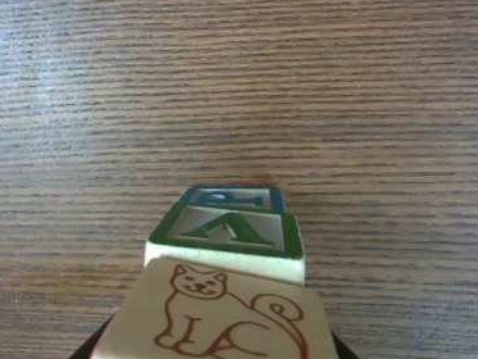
**Give the distance from the end effector fingertips to the cat cube at (218, 321).**
about 30mm

**Find the offset of the green-lettered cube at (226, 228) from the fingertip point, expressed in the gripper frame.**
right: 3mm, up: 20mm, forward: 10mm

**If the hand keeps moving straight where it points, how far until the fingertips are level with the blue-printed cube at (235, 195)?**
about 37mm

**On the wrist camera, does the arm need to shift up or down to be pointed dead at the blue-printed cube at (235, 195)?**
up

**how far left or right do the fingers have to go to be in line with the blue-printed cube at (235, 195)**
right: 6mm

